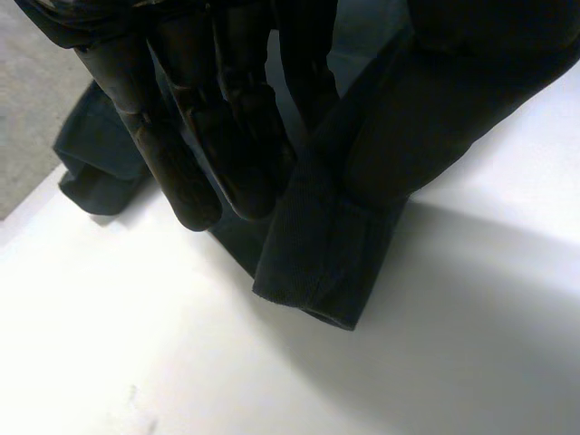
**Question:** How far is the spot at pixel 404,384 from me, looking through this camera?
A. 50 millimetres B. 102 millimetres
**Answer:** B. 102 millimetres

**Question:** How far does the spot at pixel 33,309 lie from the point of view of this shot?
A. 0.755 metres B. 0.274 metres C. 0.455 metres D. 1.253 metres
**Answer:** B. 0.274 metres

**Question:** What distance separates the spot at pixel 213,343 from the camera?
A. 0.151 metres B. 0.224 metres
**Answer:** A. 0.151 metres

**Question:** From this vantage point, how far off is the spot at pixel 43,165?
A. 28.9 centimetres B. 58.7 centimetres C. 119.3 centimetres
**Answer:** B. 58.7 centimetres

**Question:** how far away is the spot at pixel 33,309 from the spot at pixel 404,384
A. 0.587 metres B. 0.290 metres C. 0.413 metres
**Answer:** B. 0.290 metres

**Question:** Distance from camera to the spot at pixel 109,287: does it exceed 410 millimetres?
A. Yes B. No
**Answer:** B. No

